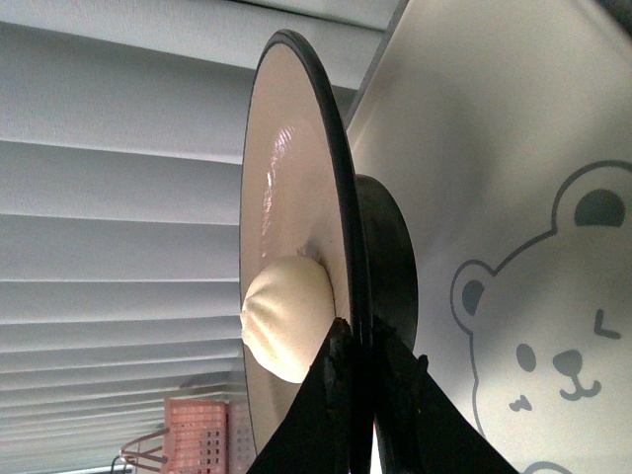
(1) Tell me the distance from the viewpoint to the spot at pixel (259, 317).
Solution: About 171 mm.
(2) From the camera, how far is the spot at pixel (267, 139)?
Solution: Estimated at 226 mm.
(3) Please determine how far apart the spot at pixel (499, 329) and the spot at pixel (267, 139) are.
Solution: Roughly 155 mm.
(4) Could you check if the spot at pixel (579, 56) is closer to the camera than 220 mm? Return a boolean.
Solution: True
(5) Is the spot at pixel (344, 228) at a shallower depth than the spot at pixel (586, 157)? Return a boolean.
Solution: True
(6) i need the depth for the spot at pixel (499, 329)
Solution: That's 161 mm.
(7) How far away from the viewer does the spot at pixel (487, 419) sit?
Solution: The spot at pixel (487, 419) sits about 164 mm away.
